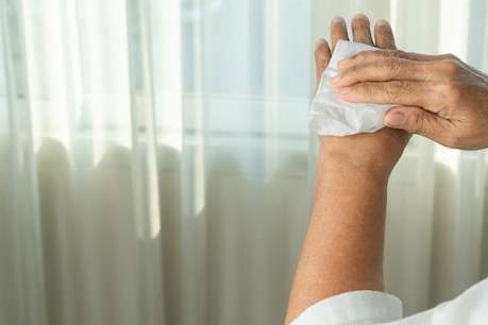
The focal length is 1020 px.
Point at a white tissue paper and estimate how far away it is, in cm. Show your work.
Pixel: (340, 109)
Endpoints: (339, 40), (346, 135)
Apparent span = √((346 − 339)² + (135 − 40)²) = 95 px
Real span ≈ 9.5 cm
Depth = focal length × real span / apparent span = 1020 × 9.5 / 95 = 102.0 cm
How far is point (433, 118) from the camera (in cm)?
100.1
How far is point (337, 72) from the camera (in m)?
1.045
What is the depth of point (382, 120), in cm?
100.6
